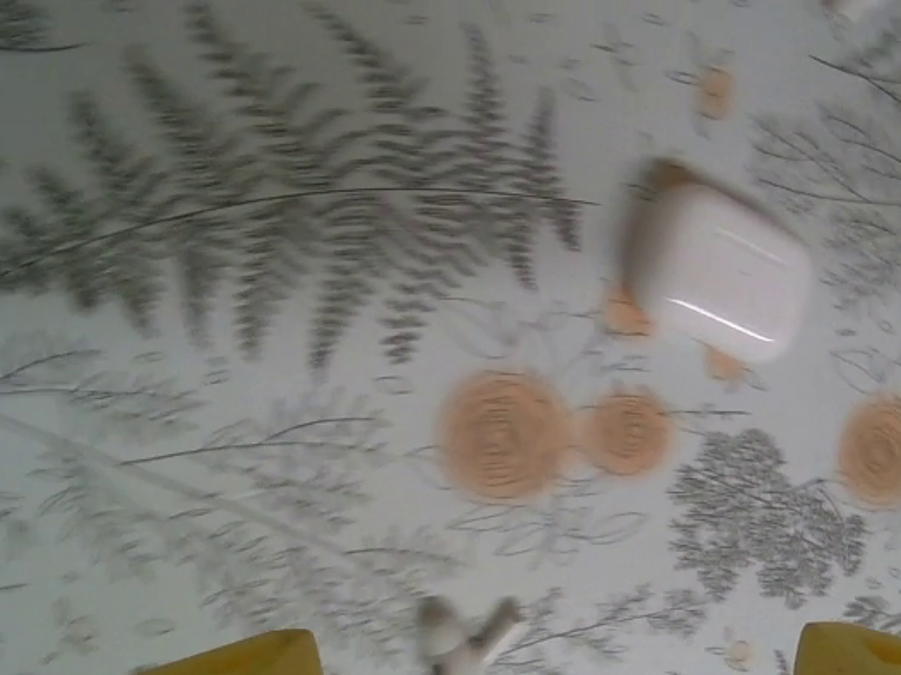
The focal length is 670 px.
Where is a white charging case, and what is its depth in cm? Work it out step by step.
Pixel: (720, 274)
Endpoints: (634, 242), (805, 300)
Span in pixels = √((805 − 634)² + (300 − 242)²) = 181 px
Physical span ≈ 5.9 cm
Depth = focal length × physical span ÷ span in pixels = 670 × 5.9 ÷ 181 = 21.8 cm
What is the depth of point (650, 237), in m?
0.21
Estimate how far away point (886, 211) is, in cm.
24.4
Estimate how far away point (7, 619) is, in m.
0.17
